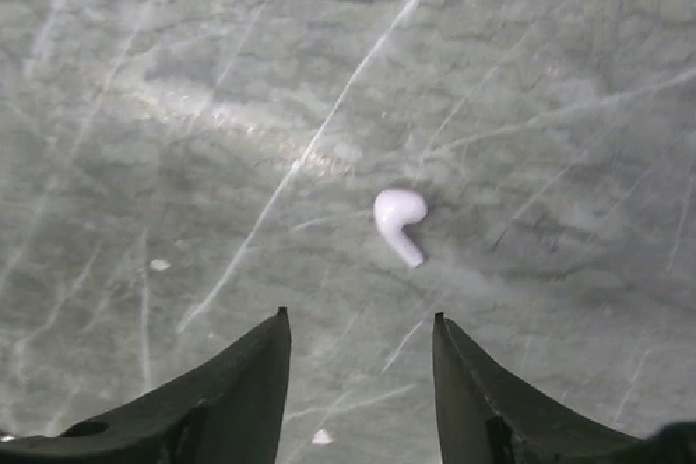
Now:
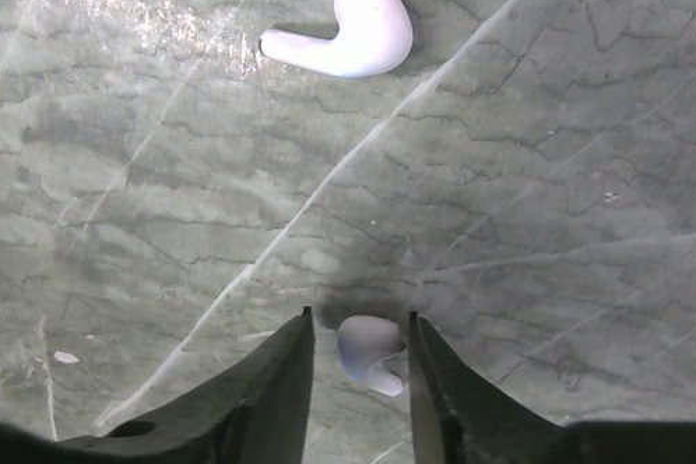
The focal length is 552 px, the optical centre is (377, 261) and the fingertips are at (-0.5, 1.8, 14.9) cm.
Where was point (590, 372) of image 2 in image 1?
[564, 231]
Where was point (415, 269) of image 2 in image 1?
[417, 150]
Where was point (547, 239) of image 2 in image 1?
[509, 113]
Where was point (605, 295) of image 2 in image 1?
[562, 156]
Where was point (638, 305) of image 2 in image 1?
[588, 162]
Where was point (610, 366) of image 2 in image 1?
[578, 224]
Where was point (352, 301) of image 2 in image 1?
[373, 184]
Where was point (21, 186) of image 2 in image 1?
[141, 116]
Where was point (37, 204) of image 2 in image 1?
[150, 129]
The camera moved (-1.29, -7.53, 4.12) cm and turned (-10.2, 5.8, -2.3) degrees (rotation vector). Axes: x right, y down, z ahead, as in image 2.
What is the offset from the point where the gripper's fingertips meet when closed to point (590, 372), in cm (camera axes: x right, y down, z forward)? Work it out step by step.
In image 1: (564, 231)
Lens distortion: small
Without the rotation = (564, 231) rotated by (10.2, -5.8, 2.3) degrees = (510, 139)
Shift in y = 139 - 372 = -233 px
Pixels from centre = 139 - 261 = -122 px
Depth = (focal length * move down - pixels from centre * move ahead) / shift = (552 * (-7.53) - (-122) * 4.12) / (-233) = (-4156.56 - (-502.64)) / (-233) = -3653.92 / (-233) = 15.7 cm
Right of the camera = (x - centre x) * depth / focal length = (590 - 377) * 15.7 / 552 = 6.1 cm
Down from the camera = (y - centre y) * depth / focal length = (372 - 261) * 15.7 / 552 = 3.2 cm
Offset = (right, down, depth) - fingertips = (6.1, 3.2, 15.7) - (-0.5, 1.8, 14.9) = (6.6, 1.4, 0.8) cm
Between the fingers? no
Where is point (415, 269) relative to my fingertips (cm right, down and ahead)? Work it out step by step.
In image 1: (417, 150)
Lens distortion: small
Without the rotation = (417, 150) rotated by (10.2, -5.8, 2.3) degrees = (368, 44)
Shift in y = 44 - 269 = -225 px
Pixels from centre = 44 - 261 = -217 px
Depth = (focal length * move down - pixels from centre * move ahead) / shift = (552 * (-7.53) - (-217) * 4.12) / (-225) = (-4156.56 - (-894.04)) / (-225) = -3262.52 / (-225) = 14.5 cm
Right of the camera = (x - centre x) * depth / focal length = (415 - 377) * 14.5 / 552 = 1.0 cm
Down from the camera = (y - centre y) * depth / focal length = (269 - 261) * 14.5 / 552 = 0.2 cm
Offset = (right, down, depth) - fingertips = (1.0, 0.2, 14.5) - (-0.5, 1.8, 14.9) = (1.5, -1.6, -0.4) cm
Between the fingers? maybe
